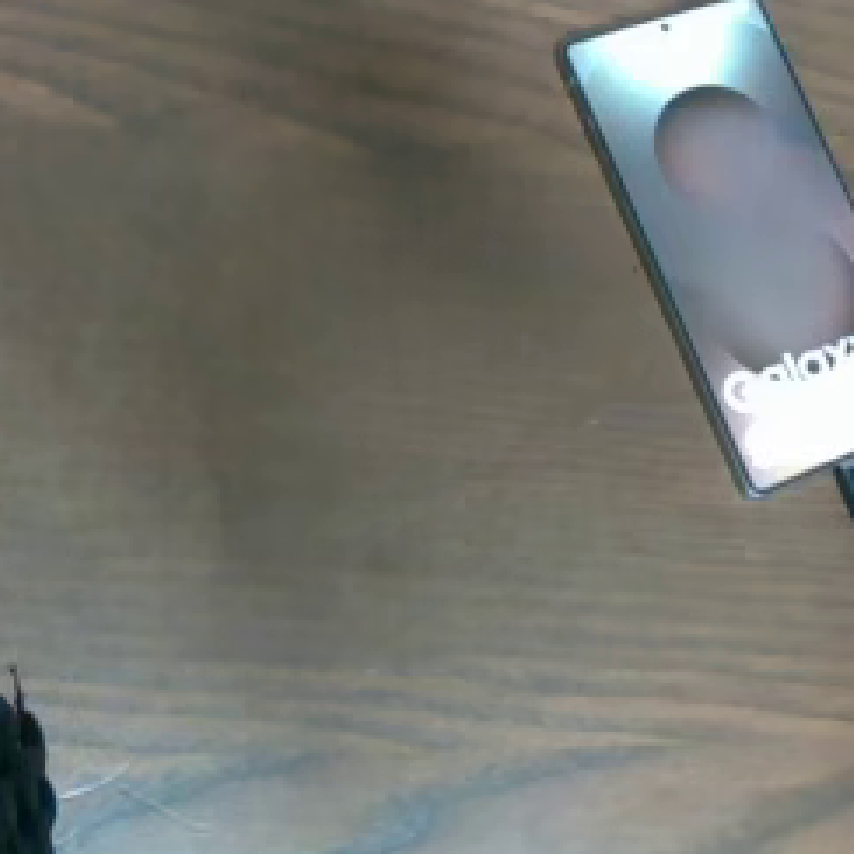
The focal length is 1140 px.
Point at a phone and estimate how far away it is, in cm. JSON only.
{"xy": [775, 295], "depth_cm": 37.8}
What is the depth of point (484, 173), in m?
0.364
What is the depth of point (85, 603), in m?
0.307
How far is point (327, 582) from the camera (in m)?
0.324
